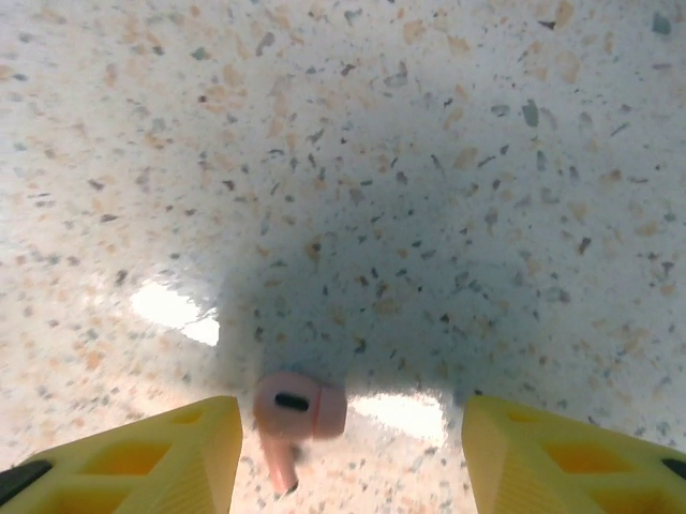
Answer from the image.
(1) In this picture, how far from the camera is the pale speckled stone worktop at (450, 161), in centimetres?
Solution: Close to 8.5 cm.
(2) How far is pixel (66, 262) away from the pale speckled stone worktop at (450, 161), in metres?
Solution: Just about 0.091 m.
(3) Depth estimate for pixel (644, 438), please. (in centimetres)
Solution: 9.7 cm, roughly.
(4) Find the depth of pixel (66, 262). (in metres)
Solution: It's about 0.099 m away.
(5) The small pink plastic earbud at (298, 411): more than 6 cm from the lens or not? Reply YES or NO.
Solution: YES
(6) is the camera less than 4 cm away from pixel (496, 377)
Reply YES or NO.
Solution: NO
